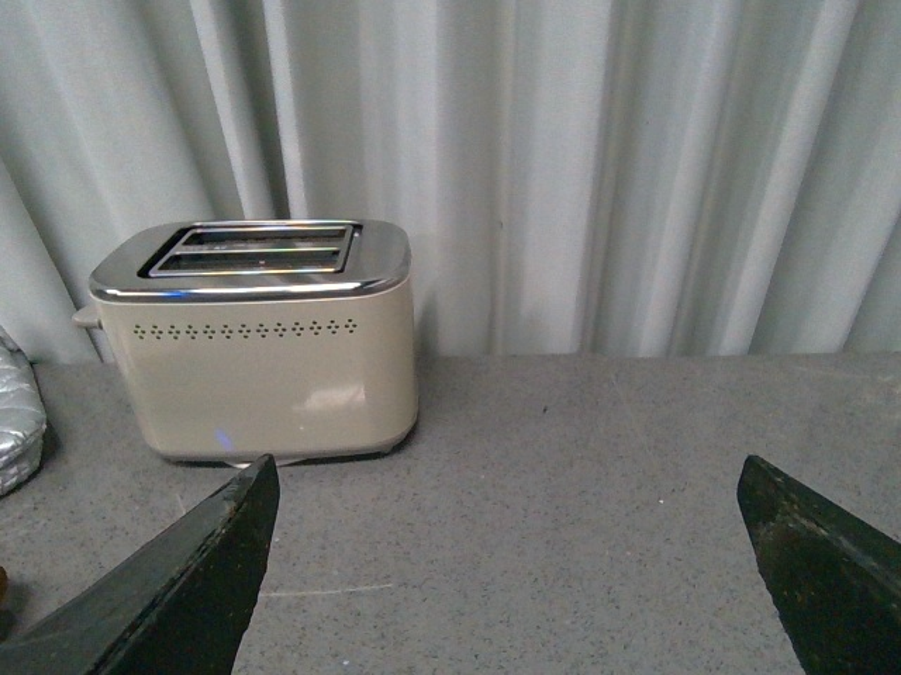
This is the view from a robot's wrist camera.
In the direction the gripper is pointing, how far off is the toaster located at (261,333)? In centimeters, please.
29.9cm

Tell me whether the toaster located at (261,333) sits left of the fingers.
Yes

